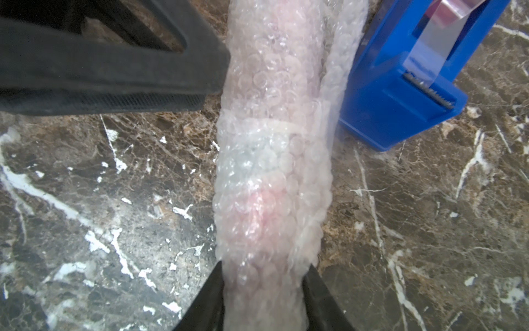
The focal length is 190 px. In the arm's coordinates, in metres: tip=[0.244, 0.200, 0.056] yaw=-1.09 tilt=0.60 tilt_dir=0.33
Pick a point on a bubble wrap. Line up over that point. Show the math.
Bubble wrap: pixel (271, 160)
Spot straight below the gripper: (264, 270)
Error right in the picture ≈ 0.000 m
Error up in the picture ≈ 0.051 m
Picture right, in the arm's axes = (cos(yaw), sin(yaw)) = (cos(-1.09), sin(-1.09)) = (0.462, -0.887)
Picture up, in the arm's axes = (-sin(yaw), cos(yaw)) = (0.887, 0.462)
Move = error right · picture right + error up · picture up = 0.000 · (0.462, -0.887) + 0.051 · (0.887, 0.462) = (0.045, 0.024) m
Target = tip + move = (0.244, 0.200) + (0.045, 0.024) = (0.289, 0.224) m
Distance to move = √(0.045² + 0.024²) = 0.051 m
Lined up before the move (within 0.02 m)? 0.051 ≥ 0.02, so no
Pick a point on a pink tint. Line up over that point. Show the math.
Pink tint: pixel (257, 205)
Spot straight below the gripper: (264, 270)
Error right in the picture ≈ -0.006 m
Error up in the picture ≈ 0.032 m
Picture right, in the arm's axes = (cos(yaw), sin(yaw)) = (cos(-1.09), sin(-1.09)) = (0.462, -0.887)
Picture up, in the arm's axes = (-sin(yaw), cos(yaw)) = (0.887, 0.462)
Move = error right · picture right + error up · picture up = -0.006 · (0.462, -0.887) + 0.032 · (0.887, 0.462) = (0.026, 0.020) m
Target = tip + move = (0.244, 0.200) + (0.026, 0.020) = (0.270, 0.220) m
Distance to move = √(0.026² + 0.020²) = 0.033 m
Lined up before the move (within 0.02 m)? 0.033 ≥ 0.02, so no
